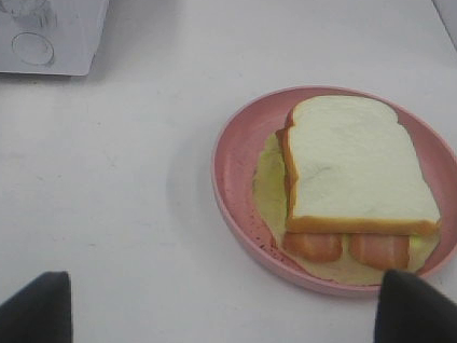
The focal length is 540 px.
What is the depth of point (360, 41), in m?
0.607
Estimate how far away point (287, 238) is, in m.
0.394
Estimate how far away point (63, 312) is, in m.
0.111
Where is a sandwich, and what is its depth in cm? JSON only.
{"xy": [347, 206], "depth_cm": 38.3}
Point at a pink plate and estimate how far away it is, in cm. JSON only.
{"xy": [261, 118], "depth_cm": 48.5}
